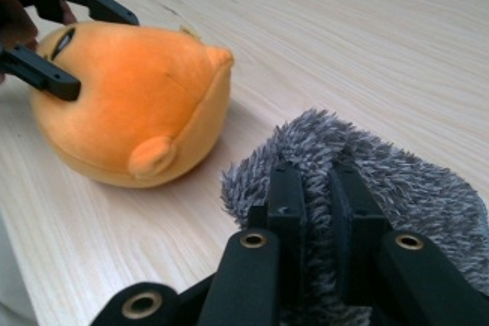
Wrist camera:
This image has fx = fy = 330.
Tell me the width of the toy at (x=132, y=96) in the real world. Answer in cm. 13.3
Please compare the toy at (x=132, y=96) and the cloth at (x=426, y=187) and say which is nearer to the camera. cloth
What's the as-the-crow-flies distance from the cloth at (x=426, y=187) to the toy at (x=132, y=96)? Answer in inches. 6.8
